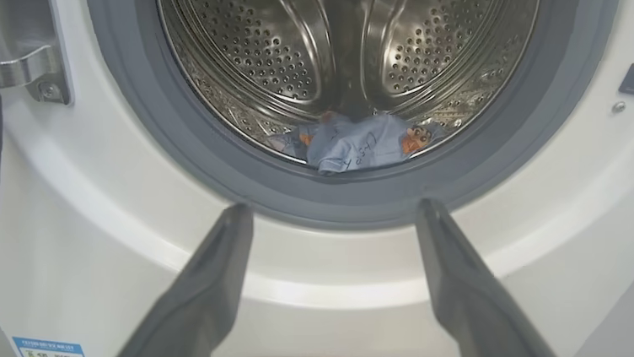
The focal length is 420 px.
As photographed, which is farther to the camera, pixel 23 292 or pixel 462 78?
pixel 462 78

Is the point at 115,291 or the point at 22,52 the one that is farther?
the point at 115,291

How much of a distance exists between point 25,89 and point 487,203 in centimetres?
34.0

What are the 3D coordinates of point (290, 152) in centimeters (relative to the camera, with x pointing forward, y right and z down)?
(38.7, -2.4, -2.4)

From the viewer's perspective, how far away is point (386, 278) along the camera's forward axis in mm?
378

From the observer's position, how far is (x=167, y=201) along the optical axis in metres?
0.33

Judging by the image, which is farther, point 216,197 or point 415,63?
point 415,63

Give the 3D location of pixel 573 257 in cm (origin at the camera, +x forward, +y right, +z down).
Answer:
(34.1, 21.6, 6.8)

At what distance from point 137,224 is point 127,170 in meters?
0.05

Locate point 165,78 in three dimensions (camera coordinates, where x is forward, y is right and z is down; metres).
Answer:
(0.287, -0.104, -0.069)

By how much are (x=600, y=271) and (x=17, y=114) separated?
1.530ft

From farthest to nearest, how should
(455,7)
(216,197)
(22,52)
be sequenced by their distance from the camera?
1. (455,7)
2. (216,197)
3. (22,52)

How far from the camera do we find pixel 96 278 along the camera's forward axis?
1.158 feet

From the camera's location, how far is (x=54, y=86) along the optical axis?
0.880 ft

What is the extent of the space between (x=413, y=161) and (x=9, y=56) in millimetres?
295

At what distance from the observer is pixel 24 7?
0.23m

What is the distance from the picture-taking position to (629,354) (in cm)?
62.2

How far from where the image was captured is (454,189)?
322mm

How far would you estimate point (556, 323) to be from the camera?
0.40 meters

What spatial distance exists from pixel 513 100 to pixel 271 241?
0.737ft

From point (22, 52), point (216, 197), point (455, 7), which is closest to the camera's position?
point (22, 52)

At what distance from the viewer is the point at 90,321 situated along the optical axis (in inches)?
15.25

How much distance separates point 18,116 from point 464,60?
1.761ft
